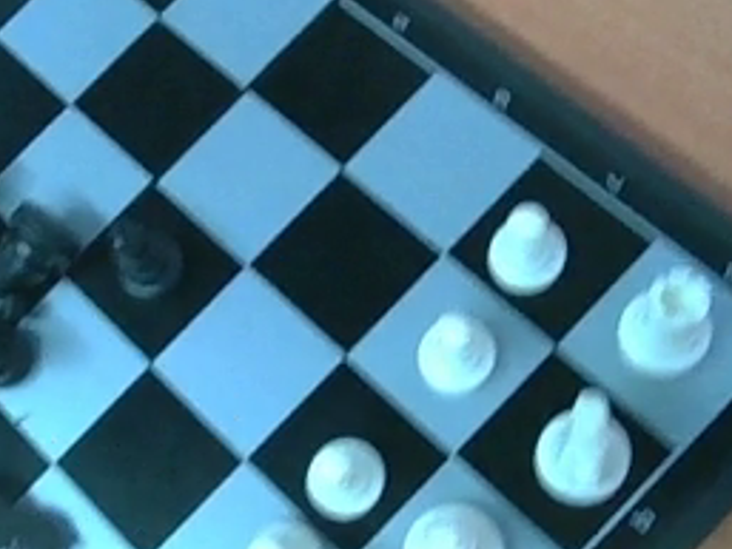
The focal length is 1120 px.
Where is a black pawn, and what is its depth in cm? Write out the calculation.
Location: (149, 263)
Opposite edges: (145, 223), (145, 300)
Span in pixels = 300 − 223 = 77 px
Physical span ≈ 1.9 cm
Depth = focal length × physical span / span in pixels = 1120 × 1.9 / 77 = 27.6 cm
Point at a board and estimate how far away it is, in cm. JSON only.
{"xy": [172, 49], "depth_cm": 27.8}
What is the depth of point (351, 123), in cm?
26.1
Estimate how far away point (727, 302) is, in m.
0.23
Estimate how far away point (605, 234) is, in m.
0.24
